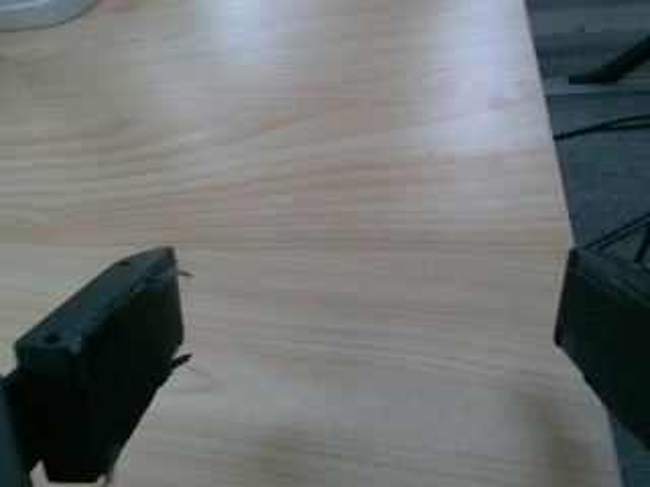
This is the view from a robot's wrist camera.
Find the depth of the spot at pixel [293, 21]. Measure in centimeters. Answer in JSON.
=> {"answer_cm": 27.7}
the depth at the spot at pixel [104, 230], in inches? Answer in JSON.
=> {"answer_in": 7.1}
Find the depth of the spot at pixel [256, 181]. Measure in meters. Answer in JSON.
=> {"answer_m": 0.181}
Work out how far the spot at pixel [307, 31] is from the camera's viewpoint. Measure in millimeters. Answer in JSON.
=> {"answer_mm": 263}
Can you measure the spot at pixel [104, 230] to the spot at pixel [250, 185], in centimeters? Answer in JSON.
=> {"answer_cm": 6.2}
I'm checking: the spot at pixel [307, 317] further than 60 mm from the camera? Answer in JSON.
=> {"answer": true}
